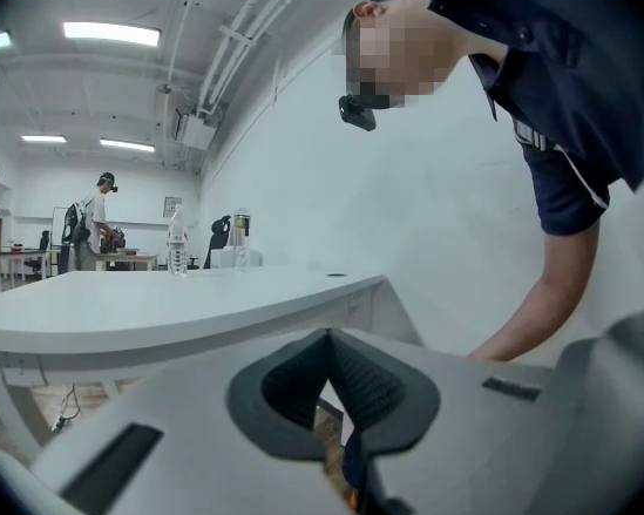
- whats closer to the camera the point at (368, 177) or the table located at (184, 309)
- The table located at (184, 309)
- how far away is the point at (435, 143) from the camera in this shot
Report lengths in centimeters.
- 41.1 centimeters
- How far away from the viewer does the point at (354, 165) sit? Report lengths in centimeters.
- 63.6 centimeters
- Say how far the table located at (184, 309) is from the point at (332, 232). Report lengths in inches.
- 23.5 inches
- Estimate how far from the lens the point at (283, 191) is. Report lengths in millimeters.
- 1010 millimeters
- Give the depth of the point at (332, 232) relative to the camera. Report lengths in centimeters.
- 72.8 centimeters
